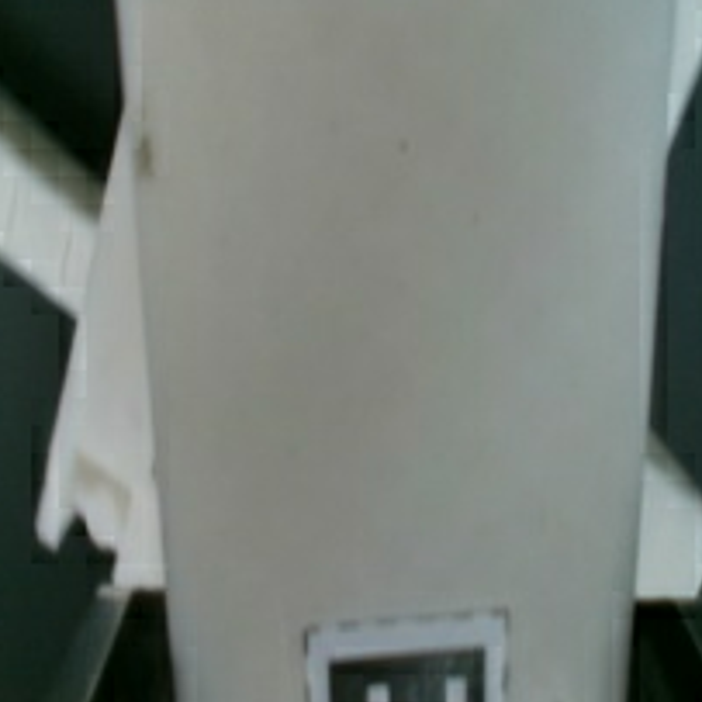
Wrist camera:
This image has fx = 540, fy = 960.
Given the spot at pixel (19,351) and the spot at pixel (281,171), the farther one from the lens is the spot at pixel (19,351).
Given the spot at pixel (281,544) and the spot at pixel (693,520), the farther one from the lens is the spot at pixel (693,520).
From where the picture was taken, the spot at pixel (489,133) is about 6 cm away.
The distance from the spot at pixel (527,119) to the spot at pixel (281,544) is 4 cm.
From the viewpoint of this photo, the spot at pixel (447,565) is 7 cm away.
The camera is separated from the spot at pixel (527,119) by 6 cm.
